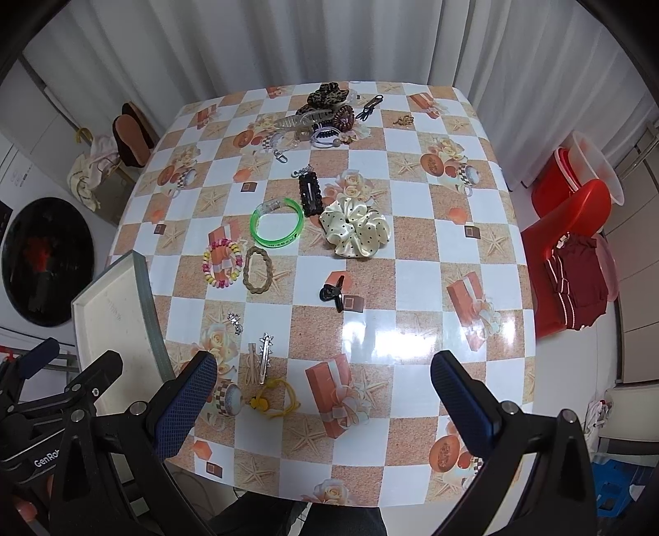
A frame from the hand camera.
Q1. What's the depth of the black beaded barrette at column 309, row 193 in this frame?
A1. 0.352 metres

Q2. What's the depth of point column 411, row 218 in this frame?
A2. 0.335 metres

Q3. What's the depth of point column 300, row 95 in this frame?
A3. 0.454 metres

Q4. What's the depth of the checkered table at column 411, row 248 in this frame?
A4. 0.323 metres

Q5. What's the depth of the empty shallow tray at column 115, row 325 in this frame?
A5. 0.321 metres

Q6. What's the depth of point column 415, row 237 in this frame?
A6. 0.326 metres

